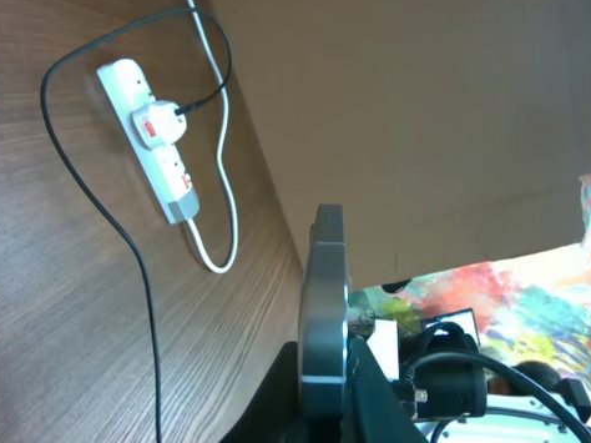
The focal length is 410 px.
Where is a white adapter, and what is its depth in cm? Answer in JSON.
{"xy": [152, 124], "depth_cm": 45.2}
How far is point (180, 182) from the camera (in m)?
0.519
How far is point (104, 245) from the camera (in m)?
0.405
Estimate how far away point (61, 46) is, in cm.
40.9
